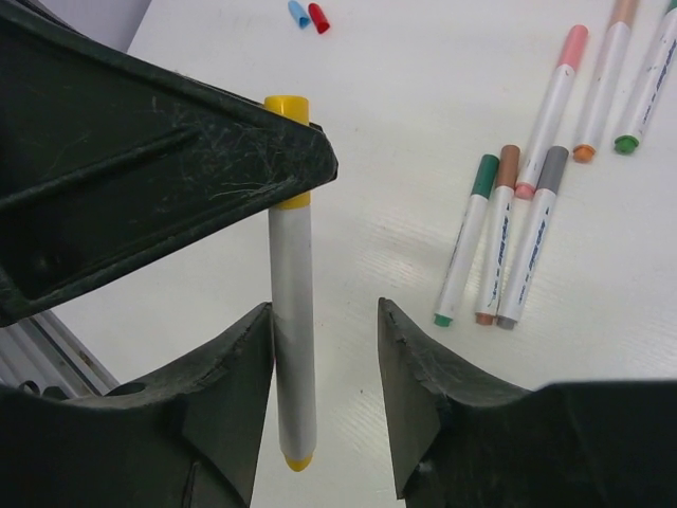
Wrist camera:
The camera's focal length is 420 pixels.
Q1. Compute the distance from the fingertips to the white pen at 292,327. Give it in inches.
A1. 0.9

